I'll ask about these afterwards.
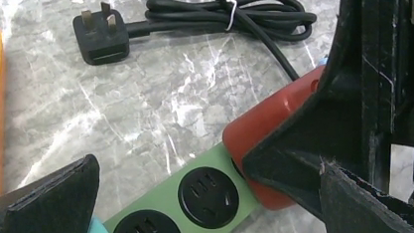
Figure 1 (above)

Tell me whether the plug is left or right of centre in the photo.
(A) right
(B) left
B
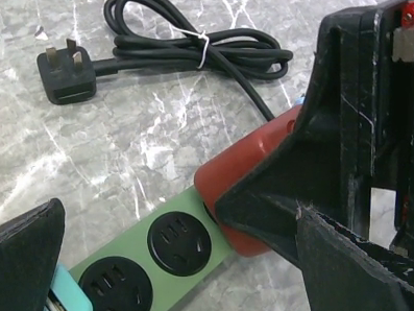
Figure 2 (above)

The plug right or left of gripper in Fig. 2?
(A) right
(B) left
B
